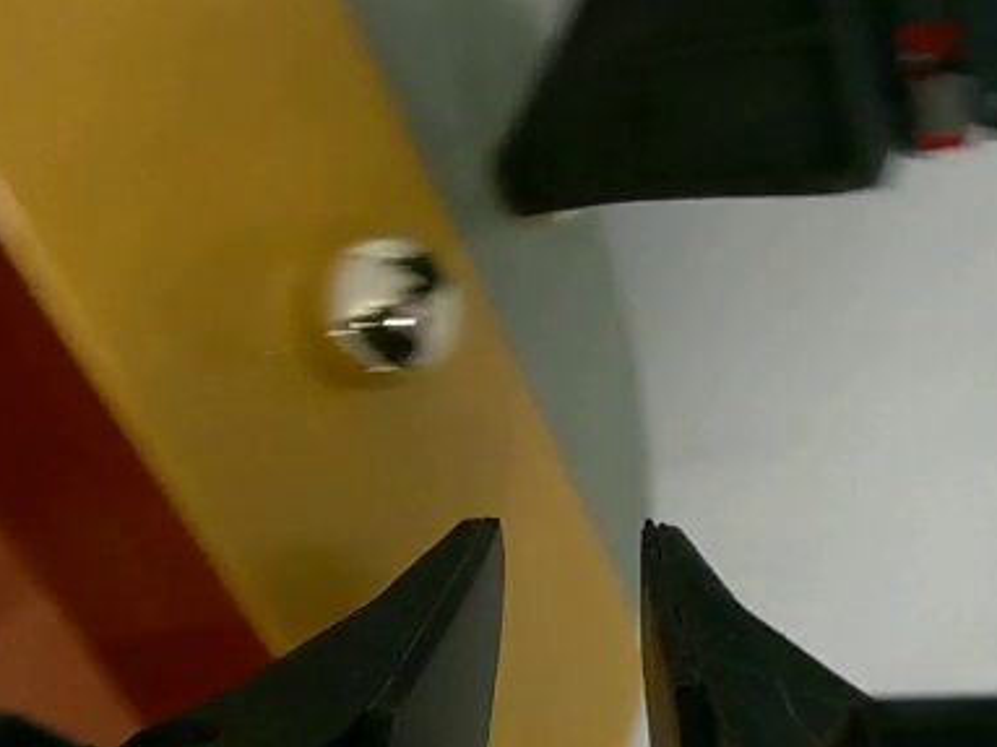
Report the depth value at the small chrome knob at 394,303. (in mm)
~146 mm
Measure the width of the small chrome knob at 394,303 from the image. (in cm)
~1.9 cm
